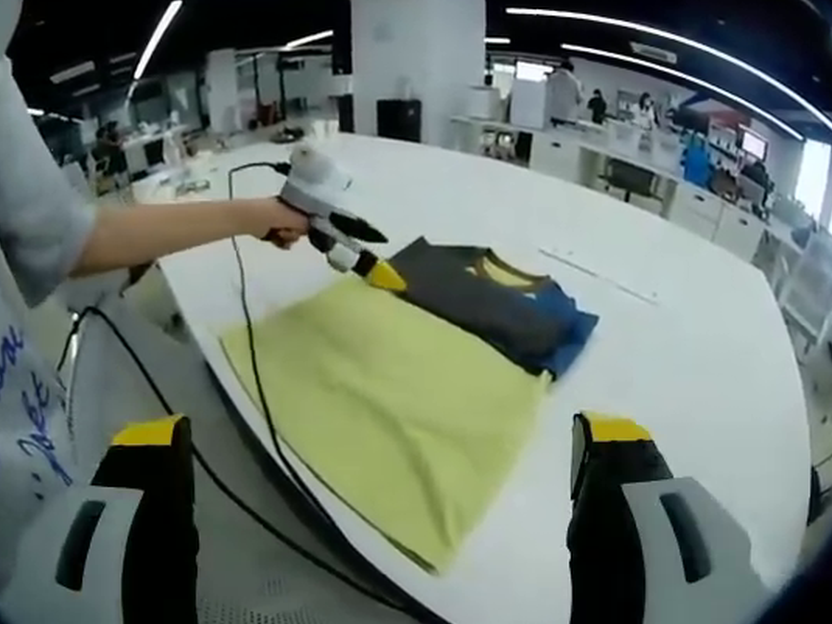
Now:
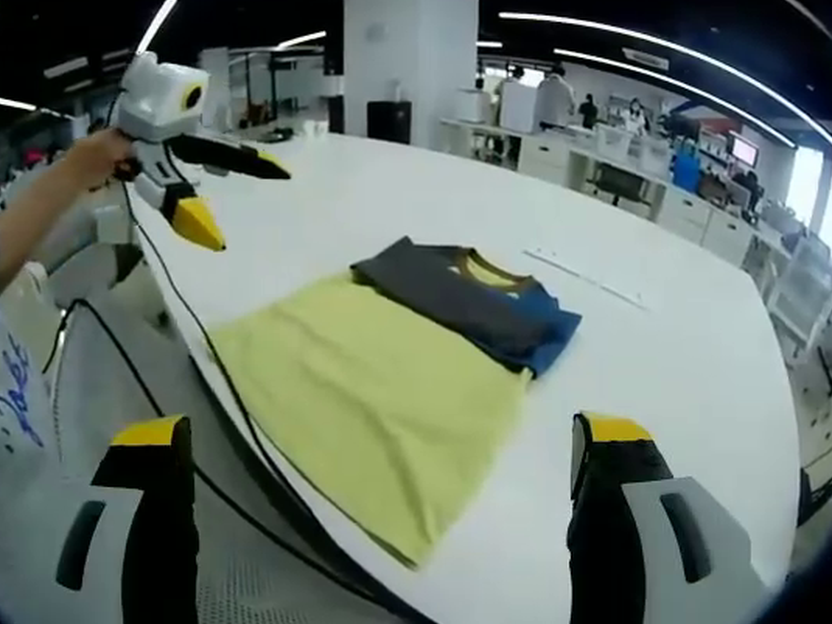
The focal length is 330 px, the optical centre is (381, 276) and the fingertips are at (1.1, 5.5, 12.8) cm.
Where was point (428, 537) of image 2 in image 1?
[448, 542]
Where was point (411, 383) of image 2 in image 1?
[430, 387]
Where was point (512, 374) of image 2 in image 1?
[531, 376]
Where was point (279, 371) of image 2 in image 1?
[296, 376]
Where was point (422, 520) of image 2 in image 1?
[442, 525]
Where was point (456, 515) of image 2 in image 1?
[476, 519]
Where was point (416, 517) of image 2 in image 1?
[436, 522]
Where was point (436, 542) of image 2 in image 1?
[457, 546]
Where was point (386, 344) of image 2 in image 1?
[405, 348]
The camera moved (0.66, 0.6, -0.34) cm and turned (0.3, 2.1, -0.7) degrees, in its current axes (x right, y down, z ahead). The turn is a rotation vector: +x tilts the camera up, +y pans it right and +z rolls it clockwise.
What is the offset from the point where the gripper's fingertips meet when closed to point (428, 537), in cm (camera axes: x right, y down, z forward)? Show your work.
Match in image 1: (448, 542)
Lens distortion: too large to triangulate
Estimated depth ≈ 19.9 cm
Right of the camera ≈ 3.7 cm
Down from the camera ≈ 20.8 cm
Offset = (right, down, depth) - fingertips = (3.7, 20.8, 19.9) - (1.1, 5.5, 12.8) = (2.6, 15.3, 7.1) cm
Would the fingertips close on that exact spot? no
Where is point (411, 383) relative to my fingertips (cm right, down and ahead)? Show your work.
Match in image 1: (430, 387)
Lens distortion: small
Without the rotation = (430, 387) rotated by (-0.3, -2.1, 0.7) degrees = (416, 389)
Shift in y = 389 - 383 = 6 px, too small to triangulate
Estimated depth ≈ 34.3 cm
Right of the camera ≈ 3.2 cm
Down from the camera ≈ 11.7 cm
Offset = (right, down, depth) - fingertips = (3.2, 11.7, 34.3) - (1.1, 5.5, 12.8) = (2.1, 6.2, 21.5) cm
Would the fingertips close on that exact spot? no
